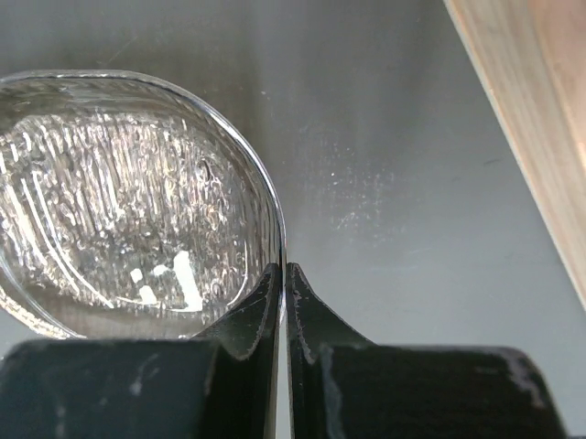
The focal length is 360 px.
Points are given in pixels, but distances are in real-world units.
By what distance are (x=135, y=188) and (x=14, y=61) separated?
2.90 inches

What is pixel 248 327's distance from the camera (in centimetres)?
8.2

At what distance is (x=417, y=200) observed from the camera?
0.20 meters

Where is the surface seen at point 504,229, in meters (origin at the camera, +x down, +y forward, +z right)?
(0.004, 0.207, 0.124)

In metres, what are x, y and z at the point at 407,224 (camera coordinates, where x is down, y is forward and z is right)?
(0.001, 0.203, 0.065)

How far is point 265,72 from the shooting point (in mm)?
163

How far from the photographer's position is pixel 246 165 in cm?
17.2

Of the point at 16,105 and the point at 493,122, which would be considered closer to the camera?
the point at 16,105

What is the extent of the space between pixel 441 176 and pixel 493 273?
0.08m

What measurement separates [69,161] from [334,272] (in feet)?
0.49

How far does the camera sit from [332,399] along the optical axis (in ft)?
0.10

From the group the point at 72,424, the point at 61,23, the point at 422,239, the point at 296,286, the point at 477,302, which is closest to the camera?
the point at 72,424

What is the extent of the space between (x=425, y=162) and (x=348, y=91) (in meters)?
0.06

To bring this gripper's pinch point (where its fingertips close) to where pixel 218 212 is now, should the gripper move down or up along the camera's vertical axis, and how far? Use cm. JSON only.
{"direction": "up", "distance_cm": 2.5}

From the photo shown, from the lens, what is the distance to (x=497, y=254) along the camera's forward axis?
215 mm

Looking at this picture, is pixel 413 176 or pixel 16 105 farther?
pixel 413 176

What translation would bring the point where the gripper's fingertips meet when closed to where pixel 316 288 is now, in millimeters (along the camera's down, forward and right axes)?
(20, 71, 18)

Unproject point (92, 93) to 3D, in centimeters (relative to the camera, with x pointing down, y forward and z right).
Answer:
(-5.6, 15.5, -8.7)

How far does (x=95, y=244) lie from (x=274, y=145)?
0.342ft

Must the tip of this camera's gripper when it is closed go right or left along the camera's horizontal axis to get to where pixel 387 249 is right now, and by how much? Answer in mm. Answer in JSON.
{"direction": "right", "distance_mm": 59}

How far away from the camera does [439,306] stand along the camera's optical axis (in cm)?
23.2

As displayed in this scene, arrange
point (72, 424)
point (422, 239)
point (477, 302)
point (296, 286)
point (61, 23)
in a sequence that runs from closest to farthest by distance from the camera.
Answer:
point (72, 424) → point (296, 286) → point (61, 23) → point (422, 239) → point (477, 302)

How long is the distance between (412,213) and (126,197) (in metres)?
0.15

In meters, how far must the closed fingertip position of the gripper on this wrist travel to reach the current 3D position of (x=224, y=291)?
0.06

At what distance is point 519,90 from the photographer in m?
0.14

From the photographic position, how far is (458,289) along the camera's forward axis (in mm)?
226

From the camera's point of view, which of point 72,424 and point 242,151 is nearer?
point 72,424
